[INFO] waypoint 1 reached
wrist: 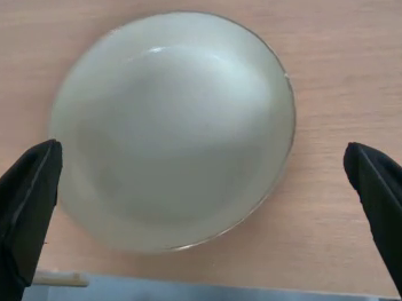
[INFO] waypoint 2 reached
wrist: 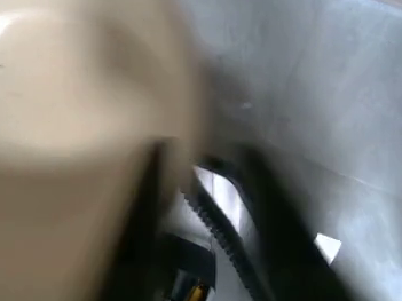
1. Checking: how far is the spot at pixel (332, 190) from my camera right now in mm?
approximately 647 millimetres
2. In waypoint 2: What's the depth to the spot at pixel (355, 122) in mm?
approximately 619 millimetres
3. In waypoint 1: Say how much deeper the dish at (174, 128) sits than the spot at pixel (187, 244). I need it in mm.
approximately 40 millimetres
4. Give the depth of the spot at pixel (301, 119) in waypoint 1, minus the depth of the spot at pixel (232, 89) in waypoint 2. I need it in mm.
-418 millimetres
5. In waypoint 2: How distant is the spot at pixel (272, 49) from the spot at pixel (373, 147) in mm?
approximately 228 millimetres
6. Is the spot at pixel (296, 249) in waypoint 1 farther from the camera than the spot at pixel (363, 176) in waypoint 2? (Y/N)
N
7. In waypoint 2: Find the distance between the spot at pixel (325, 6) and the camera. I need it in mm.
approximately 592 millimetres
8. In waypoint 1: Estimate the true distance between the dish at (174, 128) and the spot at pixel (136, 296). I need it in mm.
approximately 824 millimetres
